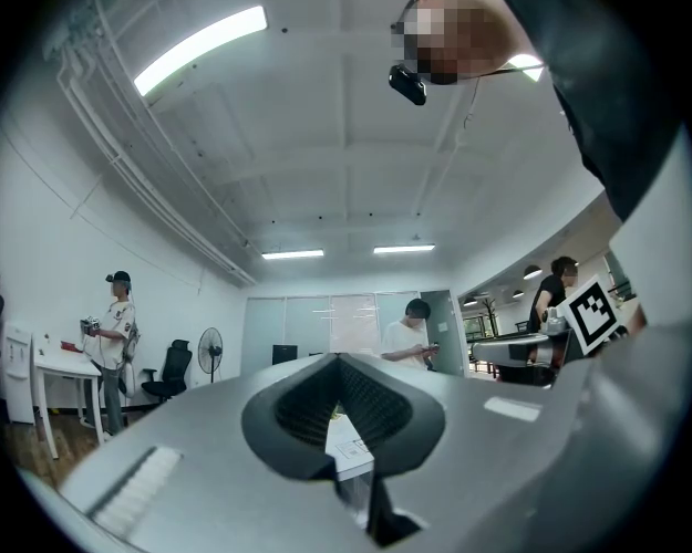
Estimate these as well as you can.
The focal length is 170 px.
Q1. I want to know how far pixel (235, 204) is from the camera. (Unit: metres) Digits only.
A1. 2.96

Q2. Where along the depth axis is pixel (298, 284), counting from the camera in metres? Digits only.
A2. 4.36

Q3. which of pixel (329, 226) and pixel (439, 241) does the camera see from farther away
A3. pixel (439, 241)

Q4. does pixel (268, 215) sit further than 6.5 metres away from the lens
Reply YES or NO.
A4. NO

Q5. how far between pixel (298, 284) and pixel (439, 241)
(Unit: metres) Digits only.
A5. 4.22

